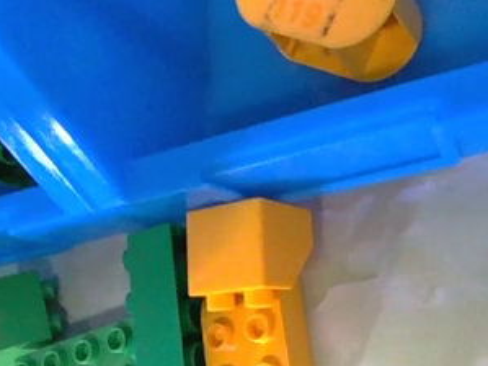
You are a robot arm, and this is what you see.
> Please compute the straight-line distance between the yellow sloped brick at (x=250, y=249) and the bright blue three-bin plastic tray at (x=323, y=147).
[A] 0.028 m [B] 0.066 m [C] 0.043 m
[C] 0.043 m
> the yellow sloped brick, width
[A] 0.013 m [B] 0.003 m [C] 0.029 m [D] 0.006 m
[C] 0.029 m
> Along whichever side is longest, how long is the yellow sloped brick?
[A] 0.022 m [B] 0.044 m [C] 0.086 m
[B] 0.044 m
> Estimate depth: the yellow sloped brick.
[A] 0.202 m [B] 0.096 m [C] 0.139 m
[A] 0.202 m
